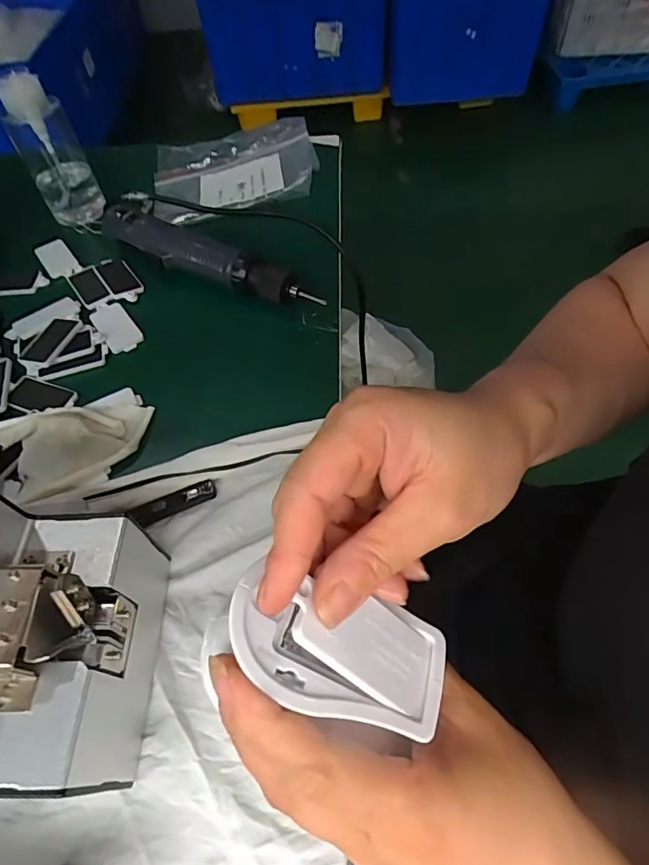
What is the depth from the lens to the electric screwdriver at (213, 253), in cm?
47.9
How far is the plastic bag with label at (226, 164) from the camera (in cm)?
59.0
